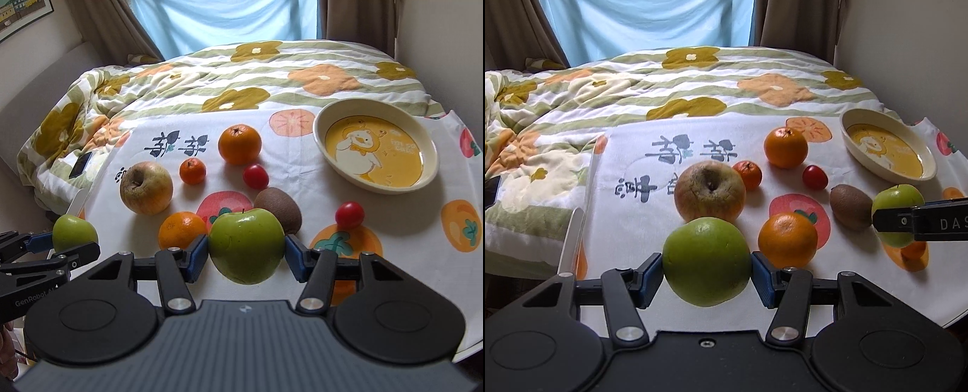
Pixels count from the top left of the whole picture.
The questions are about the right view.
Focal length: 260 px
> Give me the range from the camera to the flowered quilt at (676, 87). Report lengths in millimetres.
Approx. 914 millimetres.
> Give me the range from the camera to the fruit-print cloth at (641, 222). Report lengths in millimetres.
Approx. 286 millimetres.
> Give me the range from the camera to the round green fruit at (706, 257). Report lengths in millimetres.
Approx. 123 millimetres.
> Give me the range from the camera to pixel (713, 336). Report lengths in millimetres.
Approx. 62 millimetres.
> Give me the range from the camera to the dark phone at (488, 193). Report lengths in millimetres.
Approx. 520 millimetres.
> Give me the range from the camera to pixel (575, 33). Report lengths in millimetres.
Approx. 1187 millimetres.
